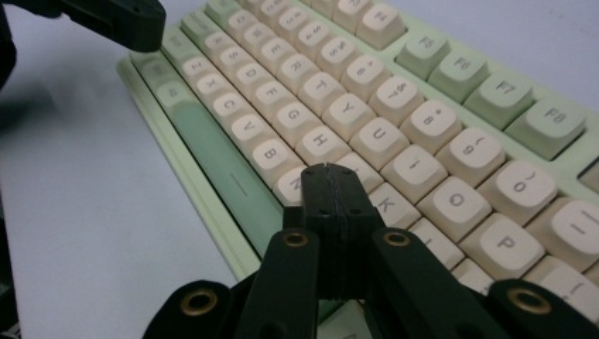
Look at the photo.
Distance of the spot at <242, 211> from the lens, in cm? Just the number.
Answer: 12.0
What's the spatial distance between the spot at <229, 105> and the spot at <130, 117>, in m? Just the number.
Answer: 0.090
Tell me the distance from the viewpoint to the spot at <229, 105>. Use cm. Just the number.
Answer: 14.8
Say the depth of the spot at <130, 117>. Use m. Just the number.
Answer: 0.197
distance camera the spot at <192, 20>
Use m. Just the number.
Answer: 0.189
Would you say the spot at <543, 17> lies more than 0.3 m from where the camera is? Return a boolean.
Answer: false
